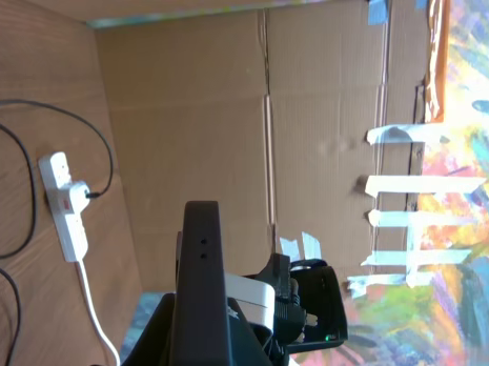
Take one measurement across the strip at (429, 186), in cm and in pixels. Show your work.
Physical span ≈ 31.7 cm
Edge pixels: (366, 186), (477, 186)
Span in pixels = 477 − 366 = 111 px
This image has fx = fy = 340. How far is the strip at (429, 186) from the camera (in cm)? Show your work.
Distance from the camera = focal length × physical span ÷ span in pixels = 340 × 31.7 ÷ 111 = 97.1 cm
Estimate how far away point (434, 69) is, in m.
0.87
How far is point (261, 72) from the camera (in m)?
0.89
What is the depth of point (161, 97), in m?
0.93
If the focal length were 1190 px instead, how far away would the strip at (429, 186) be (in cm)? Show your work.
Distance from the camera = focal length × physical span ÷ span in pixels = 1190 × 31.7 ÷ 111 = 339.8 cm
